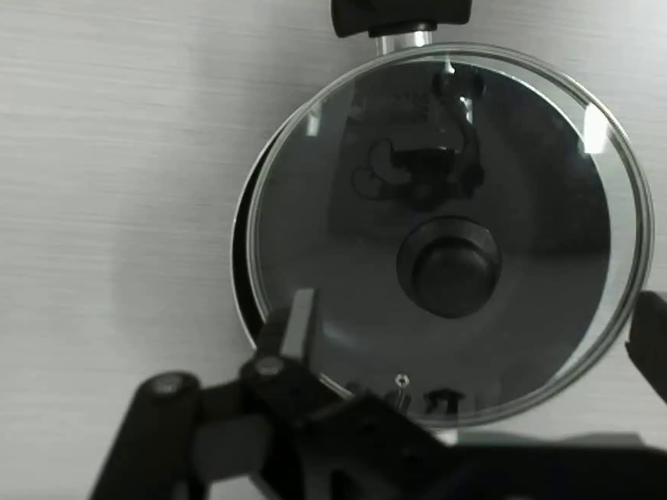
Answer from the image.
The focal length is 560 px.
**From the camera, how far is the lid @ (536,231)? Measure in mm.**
360 mm.

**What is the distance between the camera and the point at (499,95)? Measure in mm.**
331 mm.

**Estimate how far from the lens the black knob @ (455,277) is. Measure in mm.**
314 mm.

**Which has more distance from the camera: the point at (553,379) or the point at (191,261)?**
The point at (191,261).

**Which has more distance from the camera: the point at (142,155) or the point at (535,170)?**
The point at (142,155).

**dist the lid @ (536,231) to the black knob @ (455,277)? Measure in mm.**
83 mm.

